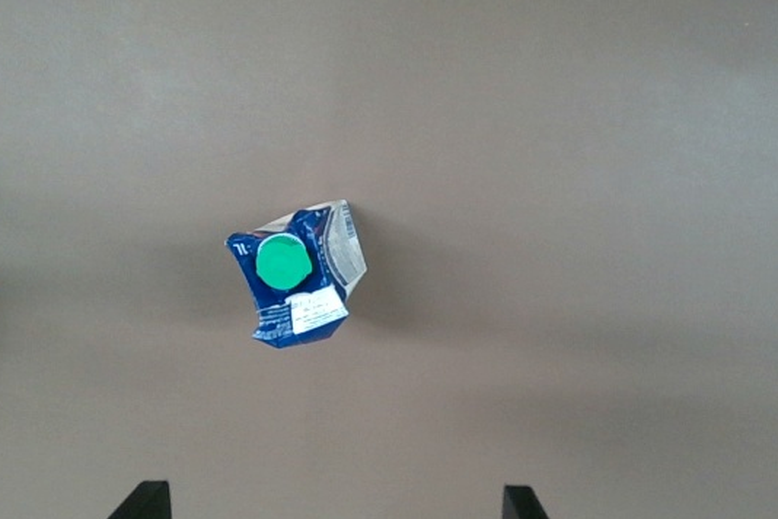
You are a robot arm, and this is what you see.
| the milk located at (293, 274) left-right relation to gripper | left |
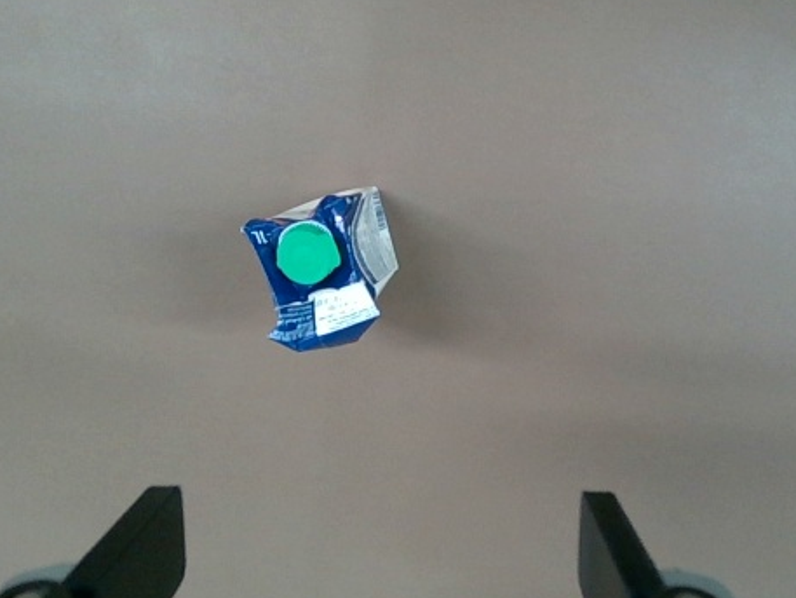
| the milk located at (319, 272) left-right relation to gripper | left |
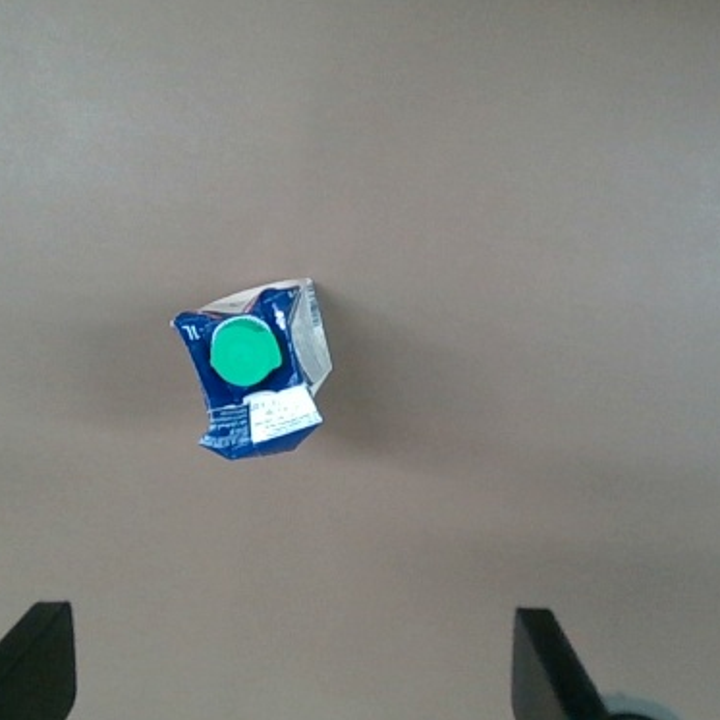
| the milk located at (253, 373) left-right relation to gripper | left |
